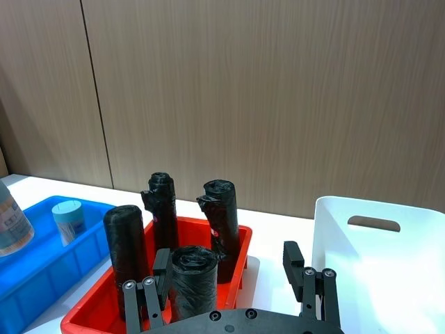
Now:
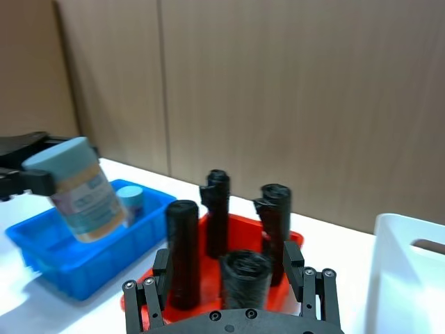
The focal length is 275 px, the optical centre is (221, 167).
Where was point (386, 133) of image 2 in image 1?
[316, 124]
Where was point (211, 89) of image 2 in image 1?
[148, 94]
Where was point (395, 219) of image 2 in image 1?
[332, 201]
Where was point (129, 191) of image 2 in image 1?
[66, 206]
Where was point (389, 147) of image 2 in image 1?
[320, 136]
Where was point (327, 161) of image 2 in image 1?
[267, 155]
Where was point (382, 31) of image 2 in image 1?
[301, 31]
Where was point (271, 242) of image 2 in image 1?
[220, 238]
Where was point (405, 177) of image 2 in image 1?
[336, 162]
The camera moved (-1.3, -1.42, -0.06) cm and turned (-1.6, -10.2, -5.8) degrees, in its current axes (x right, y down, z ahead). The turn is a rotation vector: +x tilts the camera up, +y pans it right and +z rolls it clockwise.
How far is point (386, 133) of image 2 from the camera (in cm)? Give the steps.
Same point in image 1: (316, 124)
Lens distortion: small
Corrected for the turn = (316, 124) rotated by (1.6, 10.2, 5.8) degrees = (380, 125)
Disparity in y = 125 - 133 = -8 px, too small to triangulate
Estimated depth: about 49.4 cm
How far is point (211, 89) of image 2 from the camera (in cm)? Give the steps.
Same point in image 1: (148, 94)
Lens distortion: small
Corrected for the turn = (148, 94) rotated by (1.6, 10.2, 5.8) degrees = (206, 83)
Disparity in y = 83 - 89 = -6 px, too small to triangulate
Estimated depth: about 64.0 cm
